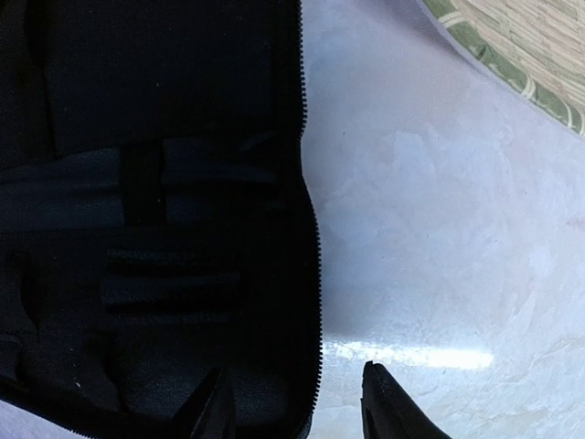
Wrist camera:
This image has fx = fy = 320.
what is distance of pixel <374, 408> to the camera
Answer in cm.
Roughly 7.8 cm from the viewpoint.
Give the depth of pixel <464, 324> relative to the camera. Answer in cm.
Around 12.2 cm.
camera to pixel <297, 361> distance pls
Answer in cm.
11.4 cm from the camera.
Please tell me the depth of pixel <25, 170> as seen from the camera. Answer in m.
It's roughly 0.100 m from the lens.
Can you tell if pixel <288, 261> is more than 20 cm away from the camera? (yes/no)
no
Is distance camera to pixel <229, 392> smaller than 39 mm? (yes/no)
no
